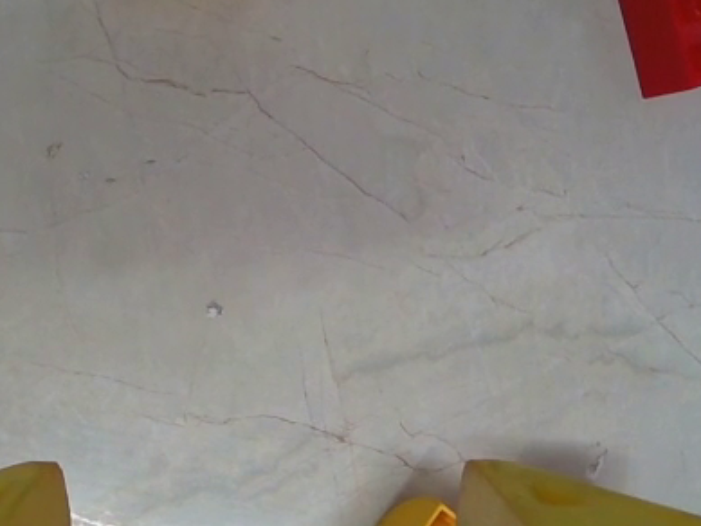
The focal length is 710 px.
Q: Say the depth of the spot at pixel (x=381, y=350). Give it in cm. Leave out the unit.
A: 21.3
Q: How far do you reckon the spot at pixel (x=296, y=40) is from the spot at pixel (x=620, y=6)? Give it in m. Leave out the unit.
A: 0.109
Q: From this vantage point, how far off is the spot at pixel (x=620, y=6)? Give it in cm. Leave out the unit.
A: 23.4
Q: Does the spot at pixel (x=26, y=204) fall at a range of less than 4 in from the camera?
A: no
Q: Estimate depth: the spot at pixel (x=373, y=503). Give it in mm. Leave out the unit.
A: 216
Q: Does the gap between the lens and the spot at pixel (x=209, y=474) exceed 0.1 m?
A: yes
